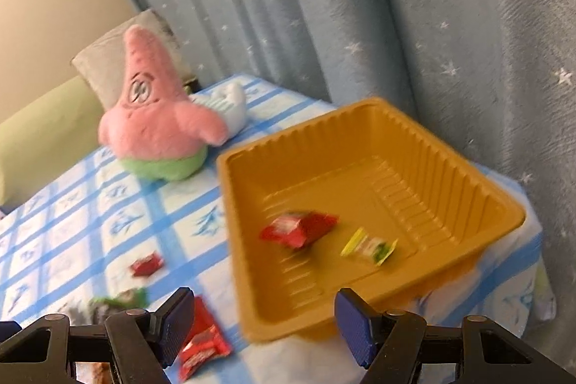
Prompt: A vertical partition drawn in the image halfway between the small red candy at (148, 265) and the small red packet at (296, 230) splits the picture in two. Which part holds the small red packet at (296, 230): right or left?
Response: Right.

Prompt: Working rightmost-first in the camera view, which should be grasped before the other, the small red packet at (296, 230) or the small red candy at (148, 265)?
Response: The small red packet.

